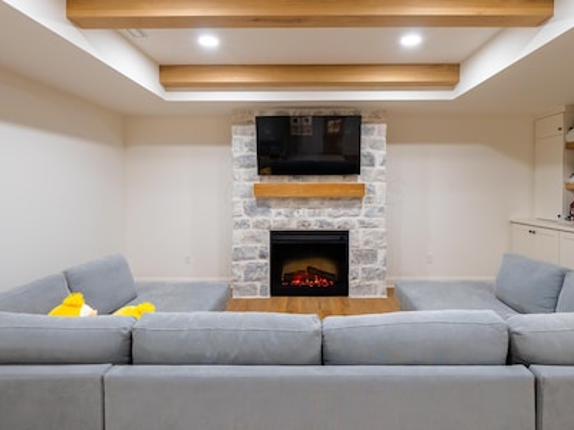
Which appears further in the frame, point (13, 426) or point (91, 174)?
point (91, 174)

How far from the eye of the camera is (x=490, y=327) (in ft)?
4.24

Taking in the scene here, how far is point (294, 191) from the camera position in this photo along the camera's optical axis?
4224 mm

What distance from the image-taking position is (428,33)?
266cm

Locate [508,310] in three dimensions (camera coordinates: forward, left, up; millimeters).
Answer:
(2423, -1595, -673)

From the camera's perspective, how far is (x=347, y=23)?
7.20ft

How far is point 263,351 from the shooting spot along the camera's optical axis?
4.47 feet

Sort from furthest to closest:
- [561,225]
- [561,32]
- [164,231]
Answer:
[164,231] > [561,225] > [561,32]

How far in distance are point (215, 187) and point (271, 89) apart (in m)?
1.57

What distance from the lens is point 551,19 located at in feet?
6.61

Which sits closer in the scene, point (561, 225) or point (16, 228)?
point (16, 228)

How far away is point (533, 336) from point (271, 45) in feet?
9.18

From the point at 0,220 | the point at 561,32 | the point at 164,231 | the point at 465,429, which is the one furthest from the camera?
the point at 164,231

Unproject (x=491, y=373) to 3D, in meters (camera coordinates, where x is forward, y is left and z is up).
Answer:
(1.22, -0.73, -0.55)

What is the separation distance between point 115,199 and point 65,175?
40.0 inches

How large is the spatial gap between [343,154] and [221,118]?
1717 millimetres

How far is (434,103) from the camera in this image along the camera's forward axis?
150 inches

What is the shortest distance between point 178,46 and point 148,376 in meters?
2.78

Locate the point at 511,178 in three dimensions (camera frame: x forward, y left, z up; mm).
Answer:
(4409, -3020, 500)

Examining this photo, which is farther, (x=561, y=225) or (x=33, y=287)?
(x=561, y=225)

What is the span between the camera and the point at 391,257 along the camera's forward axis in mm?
4647

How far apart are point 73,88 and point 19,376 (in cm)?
286

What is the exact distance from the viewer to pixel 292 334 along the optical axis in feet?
4.49
